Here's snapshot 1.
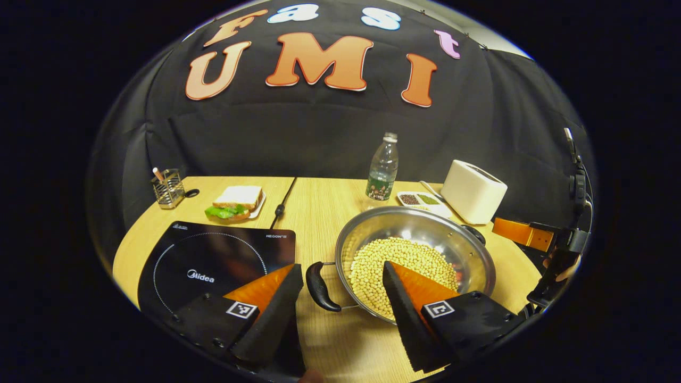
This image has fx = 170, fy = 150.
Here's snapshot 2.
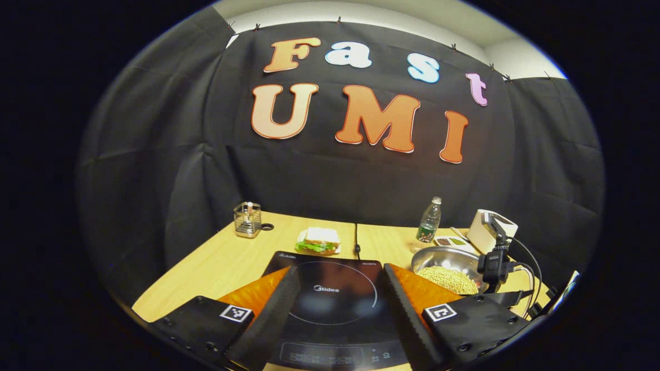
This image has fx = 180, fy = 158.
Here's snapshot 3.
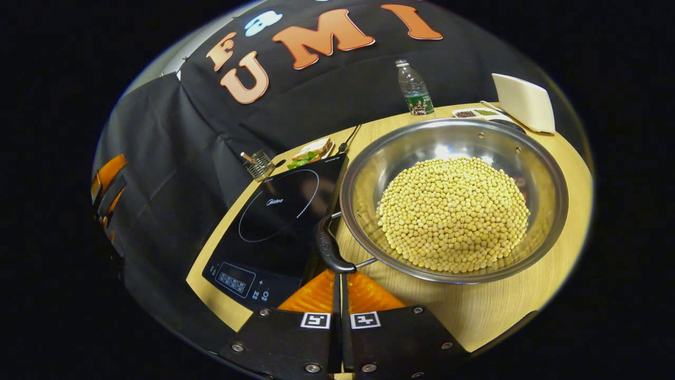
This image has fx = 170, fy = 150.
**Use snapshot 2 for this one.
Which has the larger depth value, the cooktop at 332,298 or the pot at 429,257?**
pot

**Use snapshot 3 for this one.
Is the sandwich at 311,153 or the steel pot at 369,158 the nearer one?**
steel pot

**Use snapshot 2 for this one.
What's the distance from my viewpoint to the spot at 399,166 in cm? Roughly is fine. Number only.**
74

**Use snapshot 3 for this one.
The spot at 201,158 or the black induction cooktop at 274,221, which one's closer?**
black induction cooktop at 274,221

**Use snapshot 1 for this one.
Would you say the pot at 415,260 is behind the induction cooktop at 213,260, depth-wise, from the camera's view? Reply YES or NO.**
YES.

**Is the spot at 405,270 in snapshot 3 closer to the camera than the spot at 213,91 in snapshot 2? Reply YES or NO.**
YES.

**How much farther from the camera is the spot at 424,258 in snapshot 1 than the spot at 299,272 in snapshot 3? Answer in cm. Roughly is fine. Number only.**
12

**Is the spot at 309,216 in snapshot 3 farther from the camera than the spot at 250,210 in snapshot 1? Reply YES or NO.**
NO.

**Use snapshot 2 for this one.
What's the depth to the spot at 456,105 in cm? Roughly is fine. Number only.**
63

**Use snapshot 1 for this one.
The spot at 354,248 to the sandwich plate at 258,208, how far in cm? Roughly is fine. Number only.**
27

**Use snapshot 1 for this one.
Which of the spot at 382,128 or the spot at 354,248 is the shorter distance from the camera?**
spot at 354,248

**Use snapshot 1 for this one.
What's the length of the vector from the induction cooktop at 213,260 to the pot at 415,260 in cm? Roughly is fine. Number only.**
34

